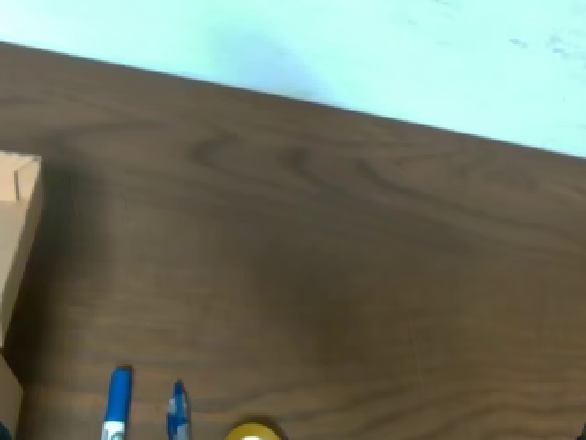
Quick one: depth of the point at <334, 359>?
0.486 m

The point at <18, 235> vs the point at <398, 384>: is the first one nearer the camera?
Yep

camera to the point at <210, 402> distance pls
0.443 m

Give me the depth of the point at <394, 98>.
0.623 m

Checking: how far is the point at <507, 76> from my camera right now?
0.591 m

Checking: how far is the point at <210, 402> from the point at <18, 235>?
0.189 m

